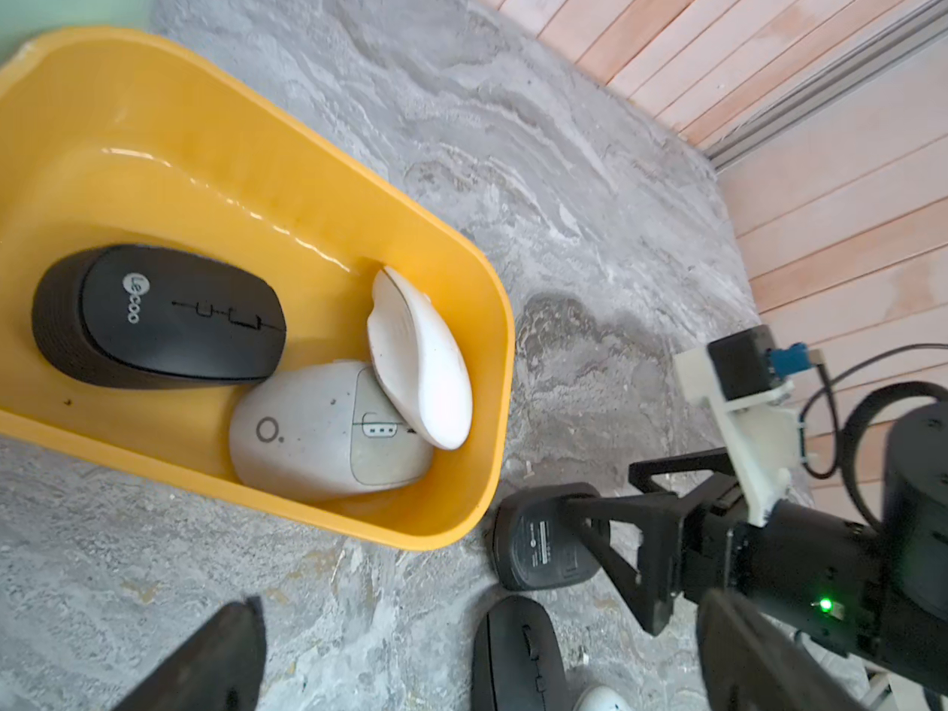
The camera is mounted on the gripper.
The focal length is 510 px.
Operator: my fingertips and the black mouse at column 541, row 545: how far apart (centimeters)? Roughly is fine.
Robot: 23 centimeters away.
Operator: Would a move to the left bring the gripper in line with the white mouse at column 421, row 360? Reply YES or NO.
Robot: YES
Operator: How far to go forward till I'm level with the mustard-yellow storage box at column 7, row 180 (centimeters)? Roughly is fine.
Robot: I'd say 14 centimeters.
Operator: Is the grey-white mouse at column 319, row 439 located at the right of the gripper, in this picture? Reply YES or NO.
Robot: NO
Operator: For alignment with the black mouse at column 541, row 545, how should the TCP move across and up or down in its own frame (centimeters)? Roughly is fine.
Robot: To line the gripper up with the black mouse at column 541, row 545 in its own frame, it should move 4 centimeters to the right and 16 centimeters down.
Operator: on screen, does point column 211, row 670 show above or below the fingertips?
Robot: Point column 211, row 670 appears below the fingertips in the photo.
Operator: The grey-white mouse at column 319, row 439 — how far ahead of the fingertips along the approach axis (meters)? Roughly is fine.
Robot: 0.13 meters more.
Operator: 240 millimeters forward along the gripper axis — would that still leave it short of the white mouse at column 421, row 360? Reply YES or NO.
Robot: NO
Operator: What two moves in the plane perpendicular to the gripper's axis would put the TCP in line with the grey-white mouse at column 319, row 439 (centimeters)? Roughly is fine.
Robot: The gripper should go 7 centimeters to the left and 6 centimeters down.
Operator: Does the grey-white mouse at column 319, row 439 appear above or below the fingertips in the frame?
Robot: In the frame, the grey-white mouse at column 319, row 439 is above the fingertips.
